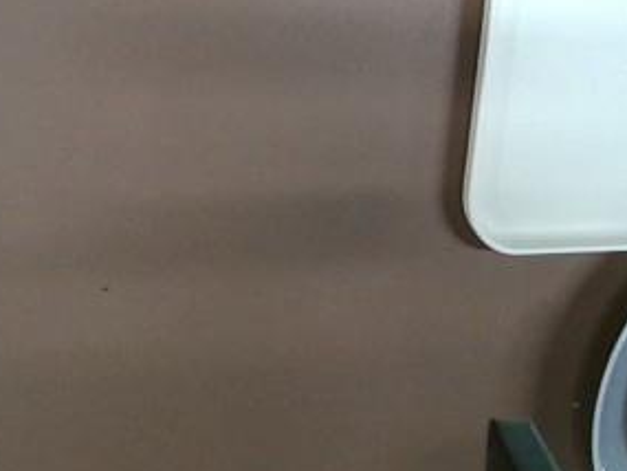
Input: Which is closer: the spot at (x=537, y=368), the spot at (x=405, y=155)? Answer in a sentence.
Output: The spot at (x=405, y=155) is the nearer one.
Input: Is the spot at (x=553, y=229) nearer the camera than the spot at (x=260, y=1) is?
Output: No
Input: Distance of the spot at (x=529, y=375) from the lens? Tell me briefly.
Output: Somewhere near 49.3 cm.
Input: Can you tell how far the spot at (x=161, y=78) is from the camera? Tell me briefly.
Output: Approximately 37.5 cm.
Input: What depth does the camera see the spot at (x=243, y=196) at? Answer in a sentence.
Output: It's 40.4 cm away.
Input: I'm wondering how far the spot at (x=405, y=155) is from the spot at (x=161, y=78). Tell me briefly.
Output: Roughly 12.9 cm in a straight line.
